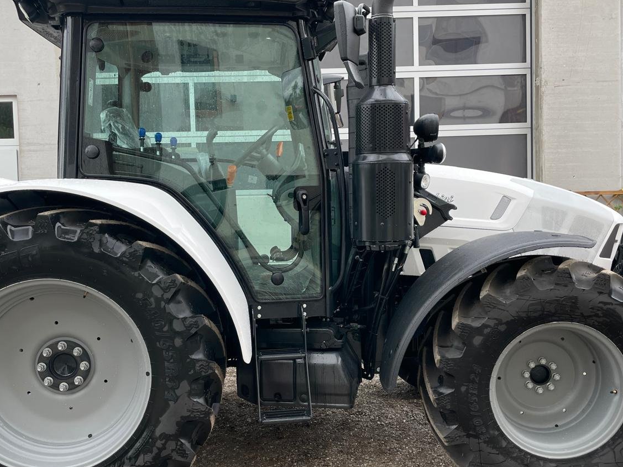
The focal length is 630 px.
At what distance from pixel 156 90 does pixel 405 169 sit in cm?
111

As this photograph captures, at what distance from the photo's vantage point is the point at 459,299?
2697 mm

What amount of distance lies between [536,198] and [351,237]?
1110mm

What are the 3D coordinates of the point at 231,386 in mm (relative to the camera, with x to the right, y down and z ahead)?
(-559, 1070, 4359)

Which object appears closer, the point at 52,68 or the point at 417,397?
the point at 417,397

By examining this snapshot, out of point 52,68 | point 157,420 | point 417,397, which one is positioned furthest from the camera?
point 52,68

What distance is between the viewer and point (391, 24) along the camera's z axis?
2.44 meters

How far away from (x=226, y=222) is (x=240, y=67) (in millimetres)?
673

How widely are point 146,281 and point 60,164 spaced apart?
717 mm

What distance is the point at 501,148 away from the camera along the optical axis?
7.20 m

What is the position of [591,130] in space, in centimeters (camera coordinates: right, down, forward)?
(299, -110, 683)

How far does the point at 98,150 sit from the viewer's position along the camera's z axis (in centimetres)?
265

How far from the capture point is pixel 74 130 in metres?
2.64

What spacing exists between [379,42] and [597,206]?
1.68m

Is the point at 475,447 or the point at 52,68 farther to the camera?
the point at 52,68

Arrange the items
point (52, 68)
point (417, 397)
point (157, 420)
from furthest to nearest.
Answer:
point (52, 68), point (417, 397), point (157, 420)

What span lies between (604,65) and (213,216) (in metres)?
5.70

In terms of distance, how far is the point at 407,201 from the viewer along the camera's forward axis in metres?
2.58

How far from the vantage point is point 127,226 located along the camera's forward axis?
8.23 feet

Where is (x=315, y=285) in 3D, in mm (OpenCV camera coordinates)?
(16, 234, 2816)

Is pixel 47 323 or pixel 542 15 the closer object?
pixel 47 323

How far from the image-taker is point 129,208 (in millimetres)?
2372

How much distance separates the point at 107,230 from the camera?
2451 millimetres
